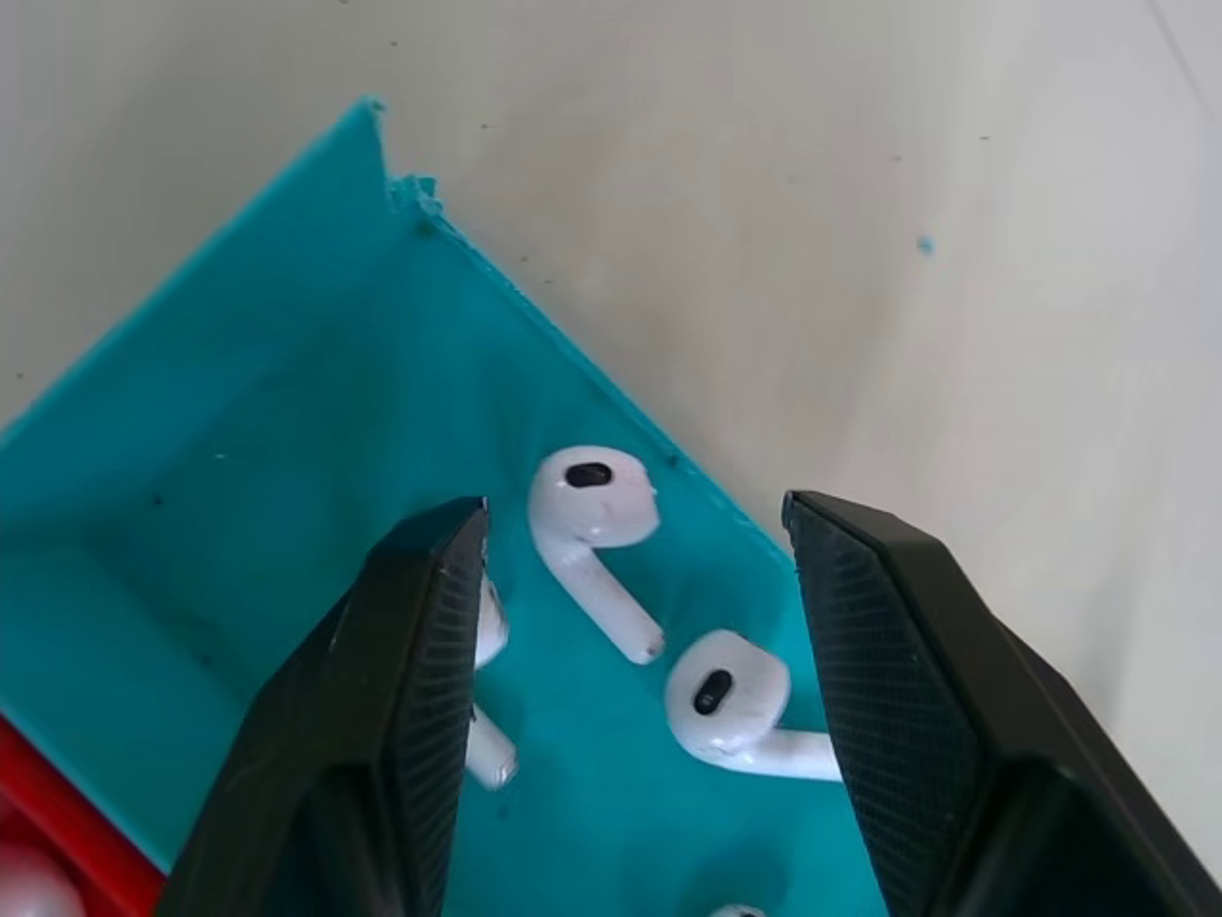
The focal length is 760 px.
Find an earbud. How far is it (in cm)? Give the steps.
Location: (728, 688)
Edges: (695, 643), (775, 774)
Size in the image = √((775 − 695)² + (774 − 643)²) = 153 px
Real size ≈ 2.1 cm
Distance from the camera = focal length × real size ÷ size in the image = 760 × 2.1 ÷ 153 = 10.4 cm
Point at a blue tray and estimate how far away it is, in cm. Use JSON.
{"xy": [367, 342], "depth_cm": 11.0}
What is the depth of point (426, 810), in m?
0.066
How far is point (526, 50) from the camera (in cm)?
12.1
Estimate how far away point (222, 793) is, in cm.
5.8
